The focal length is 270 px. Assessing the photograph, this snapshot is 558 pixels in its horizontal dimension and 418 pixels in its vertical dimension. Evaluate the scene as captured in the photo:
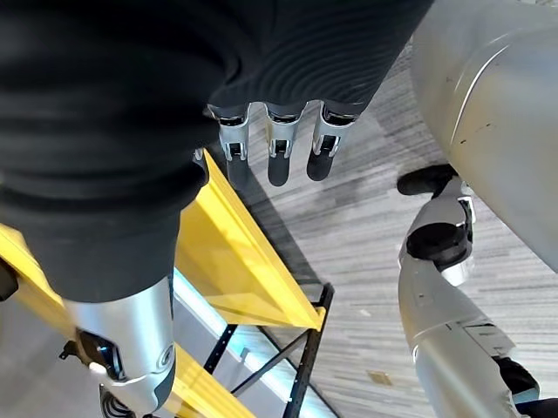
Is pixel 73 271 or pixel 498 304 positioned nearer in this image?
pixel 73 271

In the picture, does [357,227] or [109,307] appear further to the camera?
[357,227]

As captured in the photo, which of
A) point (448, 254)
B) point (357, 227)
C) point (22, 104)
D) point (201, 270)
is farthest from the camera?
point (201, 270)

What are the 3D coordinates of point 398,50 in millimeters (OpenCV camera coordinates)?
(39, -50, 81)

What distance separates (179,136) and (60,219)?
0.092 feet

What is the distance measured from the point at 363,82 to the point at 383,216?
72.1 centimetres

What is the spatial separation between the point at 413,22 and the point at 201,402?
0.633 meters

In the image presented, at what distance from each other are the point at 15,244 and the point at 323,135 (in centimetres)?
41.7

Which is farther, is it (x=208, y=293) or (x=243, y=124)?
(x=208, y=293)

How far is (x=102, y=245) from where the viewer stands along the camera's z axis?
6.0 cm

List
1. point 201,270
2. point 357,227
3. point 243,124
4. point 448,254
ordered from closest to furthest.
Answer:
1. point 243,124
2. point 448,254
3. point 357,227
4. point 201,270

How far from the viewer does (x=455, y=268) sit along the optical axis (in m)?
0.421

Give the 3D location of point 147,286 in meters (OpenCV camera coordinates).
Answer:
(-0.031, 0.017, 0.073)

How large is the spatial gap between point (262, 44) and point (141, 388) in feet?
0.344

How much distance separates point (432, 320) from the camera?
0.344 meters

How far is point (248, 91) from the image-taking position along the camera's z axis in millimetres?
82

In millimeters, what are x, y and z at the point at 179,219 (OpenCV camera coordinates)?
(-22, -1, 70)

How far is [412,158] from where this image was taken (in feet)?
2.054

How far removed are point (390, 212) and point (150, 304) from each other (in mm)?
749

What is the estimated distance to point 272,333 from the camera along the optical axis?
1.312 metres

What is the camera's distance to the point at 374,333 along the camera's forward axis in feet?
3.422

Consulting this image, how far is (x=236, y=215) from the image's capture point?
0.696 m

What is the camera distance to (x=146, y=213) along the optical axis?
5.9 centimetres
